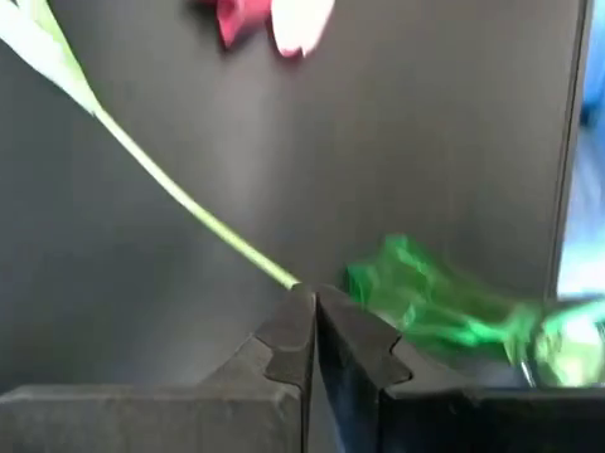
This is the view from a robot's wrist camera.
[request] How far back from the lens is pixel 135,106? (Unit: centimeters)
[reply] 21.5 cm
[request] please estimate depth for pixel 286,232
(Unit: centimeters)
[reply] 24.0 cm
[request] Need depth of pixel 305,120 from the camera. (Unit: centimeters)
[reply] 24.1 cm
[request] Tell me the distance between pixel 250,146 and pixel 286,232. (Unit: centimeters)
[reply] 5.4 cm
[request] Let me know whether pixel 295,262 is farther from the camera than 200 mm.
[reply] yes
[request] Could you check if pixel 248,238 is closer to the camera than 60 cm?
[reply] yes
